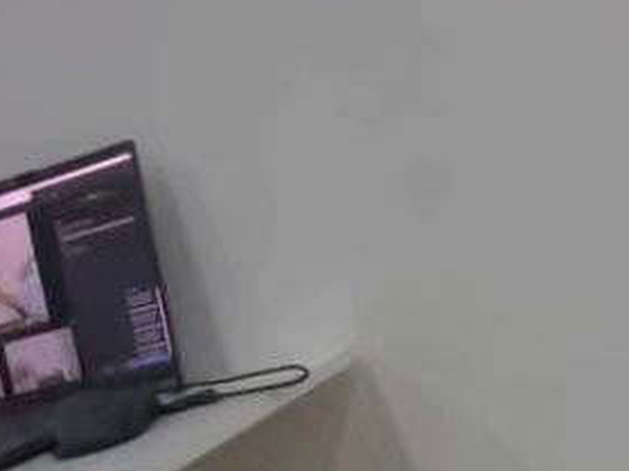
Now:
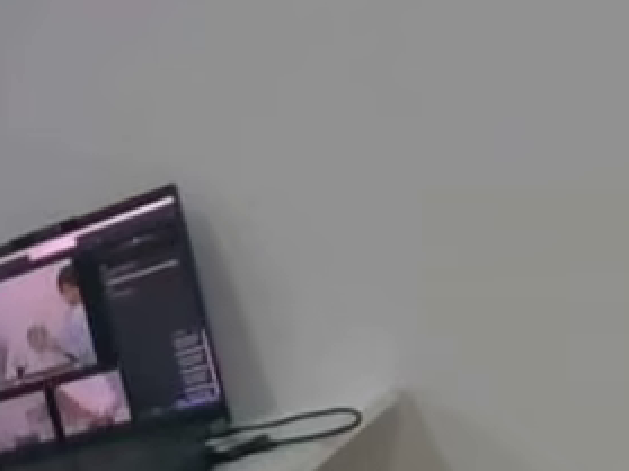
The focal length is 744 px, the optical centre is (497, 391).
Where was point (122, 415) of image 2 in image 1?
[73, 373]
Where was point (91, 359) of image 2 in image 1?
[42, 316]
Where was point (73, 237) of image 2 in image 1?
[28, 192]
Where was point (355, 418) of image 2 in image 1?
[302, 373]
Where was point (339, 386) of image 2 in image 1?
[293, 349]
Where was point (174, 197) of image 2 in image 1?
[132, 153]
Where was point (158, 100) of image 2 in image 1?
[119, 55]
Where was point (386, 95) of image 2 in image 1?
[348, 57]
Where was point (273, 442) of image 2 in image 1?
[219, 395]
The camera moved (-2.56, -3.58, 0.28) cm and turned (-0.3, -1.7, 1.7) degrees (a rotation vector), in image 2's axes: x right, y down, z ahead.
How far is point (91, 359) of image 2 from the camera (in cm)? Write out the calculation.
In image 1: (42, 316)
Lens distortion: small
Without the rotation = (42, 316) rotated by (0.3, 1.7, -1.7) degrees = (70, 326)
Parallax in y = 326 - 359 = -33 px
Pixels from centre = 326 - 391 = -65 px
Depth = (focal length · move down - pixels from centre · move ahead) / parallax = (744 · (-3.58) - (-65) · 0.28) / (-33) = (-2663.52 - (-18.2)) / (-33) = -2645.32 / (-33) = 80.2 cm
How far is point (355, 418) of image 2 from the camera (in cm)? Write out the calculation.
In image 1: (302, 373)
Lens distortion: small
Without the rotation = (302, 373) rotated by (0.3, 1.7, -1.7) degrees = (325, 375)
Parallax in y = 375 - 418 = -43 px
Pixels from centre = 375 - 391 = -16 px
Depth = (focal length · move down - pixels from centre · move ahead) / parallax = (744 · (-3.58) - (-16) · 0.28) / (-43) = (-2663.52 - (-4.48)) / (-43) = -2659.04 / (-43) = 61.8 cm
